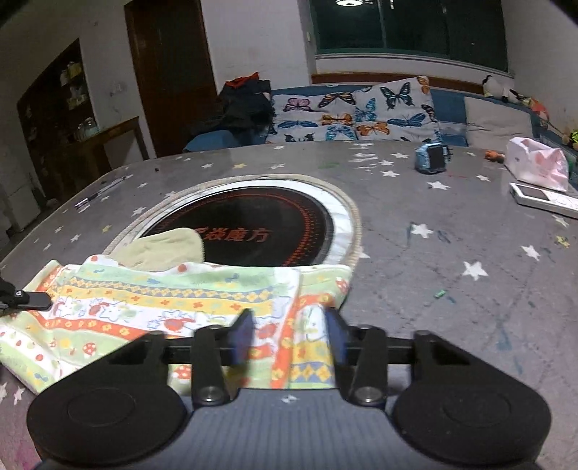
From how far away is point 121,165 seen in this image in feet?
8.67

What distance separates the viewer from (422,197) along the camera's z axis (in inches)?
11.49

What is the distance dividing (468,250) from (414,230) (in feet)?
0.19

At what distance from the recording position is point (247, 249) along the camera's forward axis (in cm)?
26.0

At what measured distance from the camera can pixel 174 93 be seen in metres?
2.10

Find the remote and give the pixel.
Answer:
(546, 200)

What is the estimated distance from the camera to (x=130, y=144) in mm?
2441

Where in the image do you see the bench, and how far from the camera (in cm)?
(452, 253), 20.7 cm

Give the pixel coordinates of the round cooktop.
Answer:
(253, 221)

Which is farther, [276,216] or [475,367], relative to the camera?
[276,216]

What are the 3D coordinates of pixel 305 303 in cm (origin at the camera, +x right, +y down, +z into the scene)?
(1.0, 3.3, 16.4)

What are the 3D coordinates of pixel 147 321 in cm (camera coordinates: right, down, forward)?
(-10.0, 5.0, 16.6)

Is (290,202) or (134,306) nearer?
(134,306)

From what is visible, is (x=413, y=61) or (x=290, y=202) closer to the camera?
(x=290, y=202)

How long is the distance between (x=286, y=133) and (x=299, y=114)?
0.585ft

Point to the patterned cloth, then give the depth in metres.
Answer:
(152,307), 0.178 metres

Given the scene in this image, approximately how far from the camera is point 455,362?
2.54 inches

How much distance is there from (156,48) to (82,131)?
1.17 m

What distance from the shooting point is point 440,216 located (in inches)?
9.98

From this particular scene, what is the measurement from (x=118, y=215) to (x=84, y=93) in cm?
339.0

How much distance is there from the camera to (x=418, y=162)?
345mm
